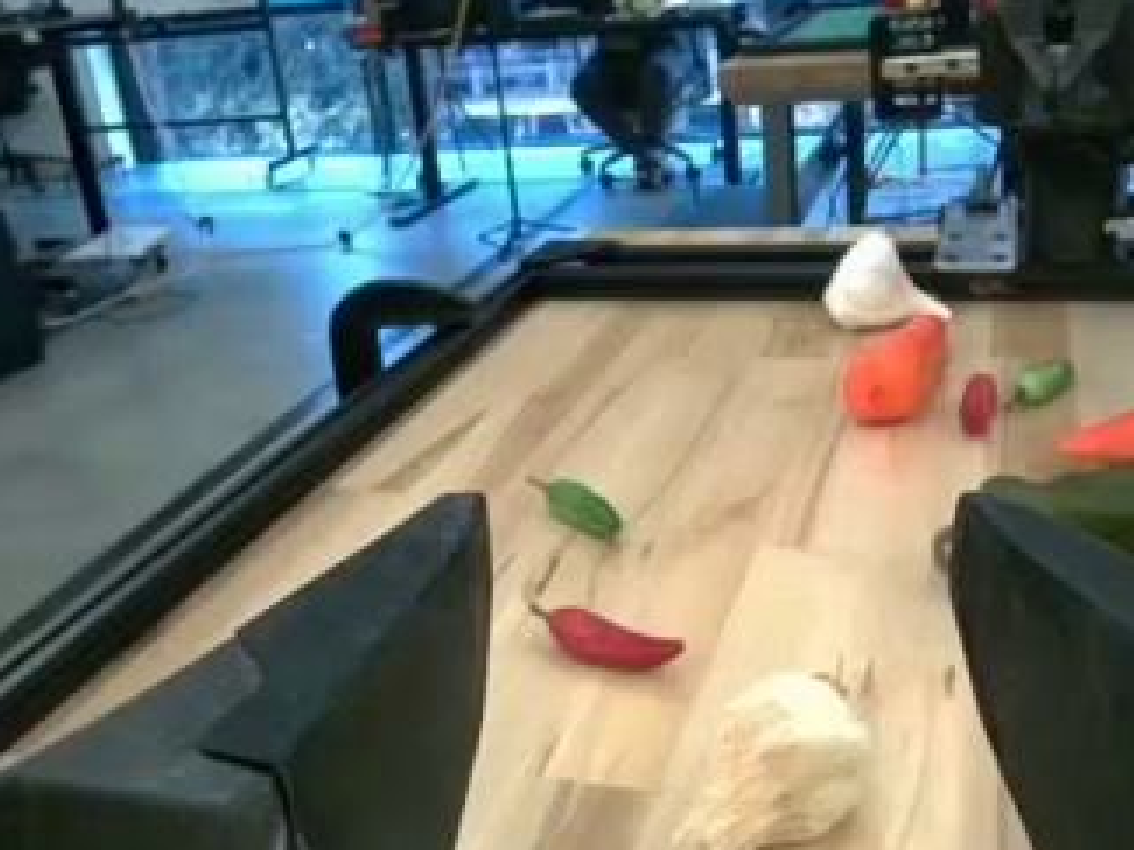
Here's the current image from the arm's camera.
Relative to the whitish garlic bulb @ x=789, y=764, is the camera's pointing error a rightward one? No
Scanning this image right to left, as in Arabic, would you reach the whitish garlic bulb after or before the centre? Before
